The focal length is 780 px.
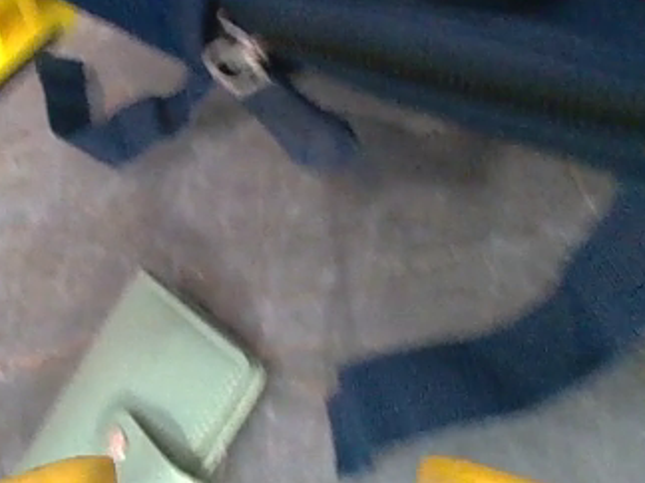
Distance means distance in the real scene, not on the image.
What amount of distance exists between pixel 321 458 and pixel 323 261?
66mm

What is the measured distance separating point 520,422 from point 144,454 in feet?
0.408

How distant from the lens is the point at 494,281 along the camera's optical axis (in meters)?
0.233

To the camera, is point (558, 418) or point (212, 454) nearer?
point (558, 418)

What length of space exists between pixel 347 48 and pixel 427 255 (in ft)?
0.448

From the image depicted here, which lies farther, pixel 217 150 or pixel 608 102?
pixel 217 150

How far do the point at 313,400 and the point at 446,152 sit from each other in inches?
3.62

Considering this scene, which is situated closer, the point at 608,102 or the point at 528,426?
the point at 608,102

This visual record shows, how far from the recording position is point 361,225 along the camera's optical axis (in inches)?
10.54

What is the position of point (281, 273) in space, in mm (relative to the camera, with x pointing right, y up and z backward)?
(-15, -11, -280)

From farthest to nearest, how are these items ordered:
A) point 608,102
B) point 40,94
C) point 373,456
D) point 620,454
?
point 40,94 > point 373,456 > point 620,454 > point 608,102

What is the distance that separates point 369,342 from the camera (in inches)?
9.83

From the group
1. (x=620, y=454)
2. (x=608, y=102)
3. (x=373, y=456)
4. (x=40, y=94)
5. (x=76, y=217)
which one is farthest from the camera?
(x=40, y=94)

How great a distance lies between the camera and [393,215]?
0.262 m

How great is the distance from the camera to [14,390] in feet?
1.125

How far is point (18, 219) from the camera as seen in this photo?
0.393 meters

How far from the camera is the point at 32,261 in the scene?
0.372 metres

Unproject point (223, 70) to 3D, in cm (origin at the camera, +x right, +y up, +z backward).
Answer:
(-1.8, 3.1, -14.0)

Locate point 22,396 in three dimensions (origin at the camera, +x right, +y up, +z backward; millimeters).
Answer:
(-133, -69, -339)

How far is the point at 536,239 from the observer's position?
23.0 centimetres

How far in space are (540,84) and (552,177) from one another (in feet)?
0.432

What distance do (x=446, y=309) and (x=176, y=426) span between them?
0.101 m

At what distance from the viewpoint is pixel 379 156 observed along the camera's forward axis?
27.4cm
